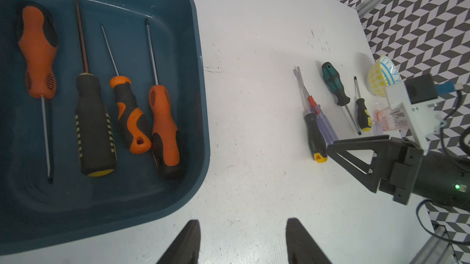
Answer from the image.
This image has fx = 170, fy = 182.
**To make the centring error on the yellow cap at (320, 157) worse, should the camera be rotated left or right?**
Left.

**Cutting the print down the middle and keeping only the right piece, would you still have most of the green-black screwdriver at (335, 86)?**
Yes.

